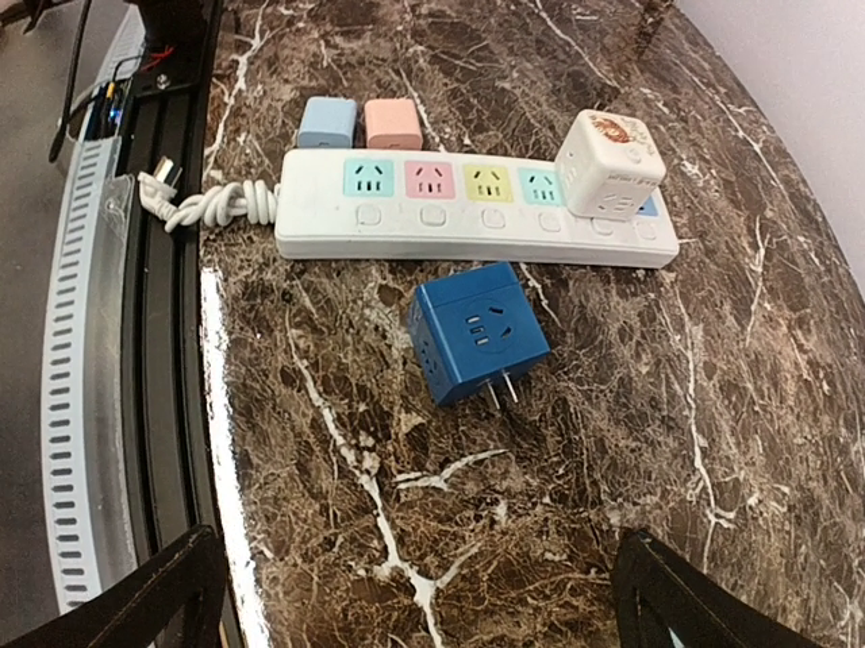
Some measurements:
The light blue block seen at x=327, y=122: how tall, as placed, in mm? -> approx. 27 millimetres
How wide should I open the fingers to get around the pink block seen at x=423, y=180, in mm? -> approx. 33 millimetres
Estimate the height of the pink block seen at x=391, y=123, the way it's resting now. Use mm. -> approx. 27 millimetres
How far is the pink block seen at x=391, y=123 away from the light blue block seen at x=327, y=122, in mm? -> approx. 48 millimetres
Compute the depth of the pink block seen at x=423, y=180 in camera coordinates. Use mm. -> approx. 310 millimetres
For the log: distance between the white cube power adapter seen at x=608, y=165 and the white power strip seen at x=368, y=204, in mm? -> approx. 157 millimetres
